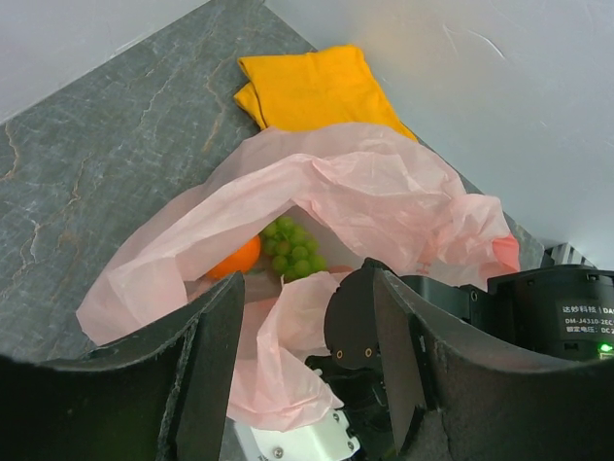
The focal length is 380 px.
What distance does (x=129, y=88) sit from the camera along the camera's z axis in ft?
1.59

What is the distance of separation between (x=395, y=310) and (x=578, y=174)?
638 millimetres

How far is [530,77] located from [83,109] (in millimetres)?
594

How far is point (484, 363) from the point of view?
0.06 m

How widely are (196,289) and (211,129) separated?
219 mm

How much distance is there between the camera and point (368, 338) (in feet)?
0.63

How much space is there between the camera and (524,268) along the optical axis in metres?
0.64

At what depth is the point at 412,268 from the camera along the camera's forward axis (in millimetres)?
304

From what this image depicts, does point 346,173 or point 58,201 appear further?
point 58,201

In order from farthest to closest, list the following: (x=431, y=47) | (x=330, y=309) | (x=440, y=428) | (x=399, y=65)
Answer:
(x=399, y=65), (x=431, y=47), (x=330, y=309), (x=440, y=428)

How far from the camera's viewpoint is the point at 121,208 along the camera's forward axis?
0.43 meters

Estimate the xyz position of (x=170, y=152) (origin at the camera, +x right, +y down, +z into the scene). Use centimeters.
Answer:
(-16.9, -9.7, 47.3)

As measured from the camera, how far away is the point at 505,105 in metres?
0.58

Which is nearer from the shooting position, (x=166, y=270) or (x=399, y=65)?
(x=166, y=270)

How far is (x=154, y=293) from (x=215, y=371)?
0.17 meters

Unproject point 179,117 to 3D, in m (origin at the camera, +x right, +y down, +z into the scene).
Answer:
(-0.165, -0.147, 0.495)

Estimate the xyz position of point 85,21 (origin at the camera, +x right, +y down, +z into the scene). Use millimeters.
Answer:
(-245, -230, 420)

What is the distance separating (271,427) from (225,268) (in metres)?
0.21

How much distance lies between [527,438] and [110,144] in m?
0.49

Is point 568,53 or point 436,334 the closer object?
point 436,334

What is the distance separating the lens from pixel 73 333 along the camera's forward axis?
1.209 ft

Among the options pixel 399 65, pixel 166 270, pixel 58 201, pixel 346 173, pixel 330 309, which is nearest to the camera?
pixel 330 309

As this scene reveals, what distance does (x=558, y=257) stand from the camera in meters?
0.69
